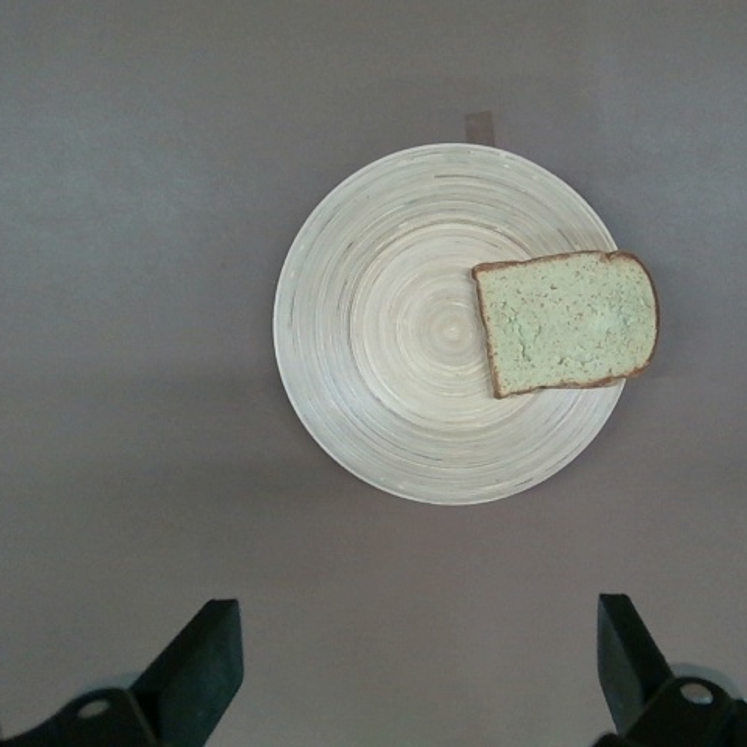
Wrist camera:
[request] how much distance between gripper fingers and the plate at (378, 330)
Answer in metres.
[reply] 0.390
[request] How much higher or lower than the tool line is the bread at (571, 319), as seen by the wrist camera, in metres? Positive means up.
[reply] 0.082
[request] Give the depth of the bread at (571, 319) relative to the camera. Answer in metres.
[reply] 0.493
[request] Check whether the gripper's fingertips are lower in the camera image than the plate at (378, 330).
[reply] yes
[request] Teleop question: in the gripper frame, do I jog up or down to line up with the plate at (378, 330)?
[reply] up
